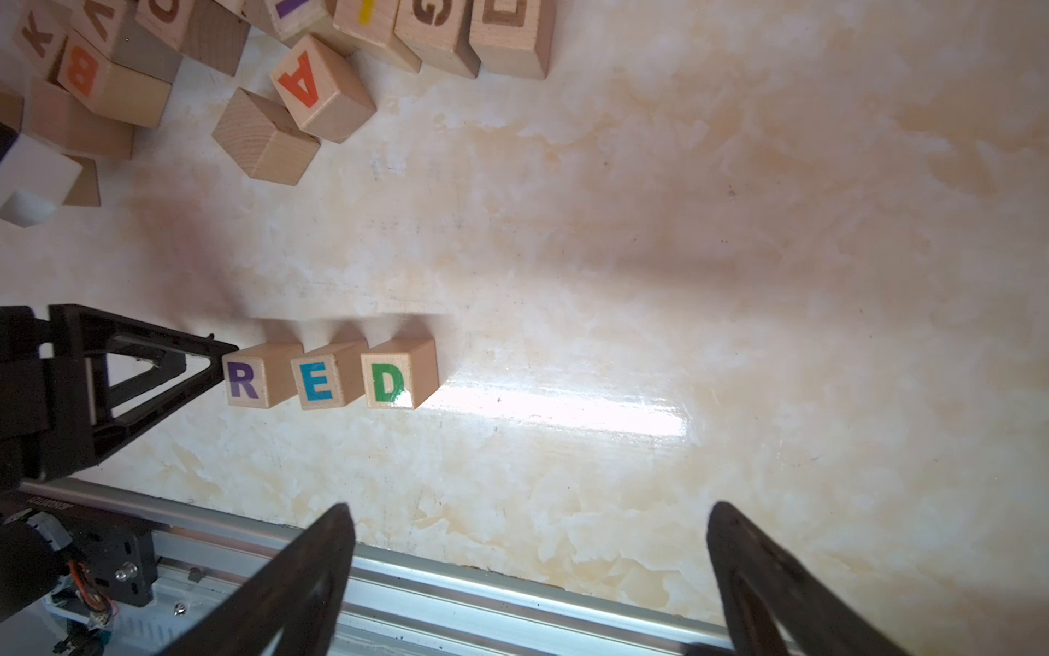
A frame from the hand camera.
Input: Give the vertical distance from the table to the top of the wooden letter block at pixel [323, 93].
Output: 3.0 cm
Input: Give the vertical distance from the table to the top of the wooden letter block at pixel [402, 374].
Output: 2.9 cm
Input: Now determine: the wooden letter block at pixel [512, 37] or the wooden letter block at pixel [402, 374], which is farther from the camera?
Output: the wooden letter block at pixel [402, 374]
